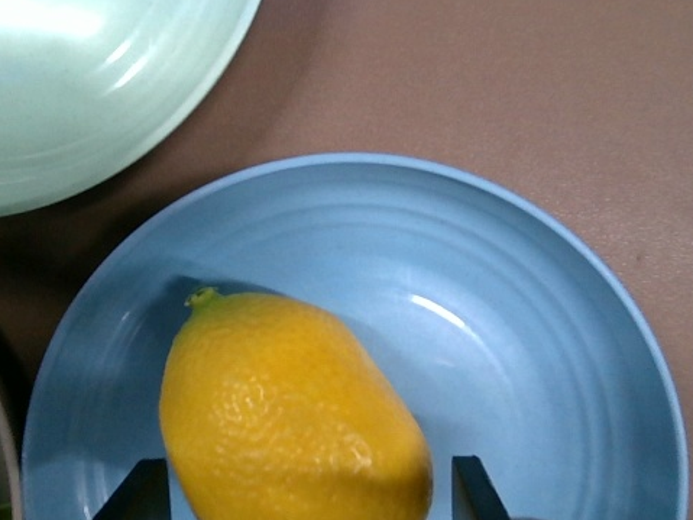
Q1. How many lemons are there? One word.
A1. One

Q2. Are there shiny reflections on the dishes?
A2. Yes, bright highlights from the light show on the dishes.

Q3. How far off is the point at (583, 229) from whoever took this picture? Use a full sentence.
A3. The depth of the point at (583, 229) is 0.180 metres.

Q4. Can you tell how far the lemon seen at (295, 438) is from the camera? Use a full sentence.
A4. The range from the camera to the lemon seen at (295, 438) is 0.123 metres.

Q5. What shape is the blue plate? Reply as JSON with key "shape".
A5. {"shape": "round"}

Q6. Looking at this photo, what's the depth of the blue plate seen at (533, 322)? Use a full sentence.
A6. The depth of the blue plate seen at (533, 322) is 0.168 metres.

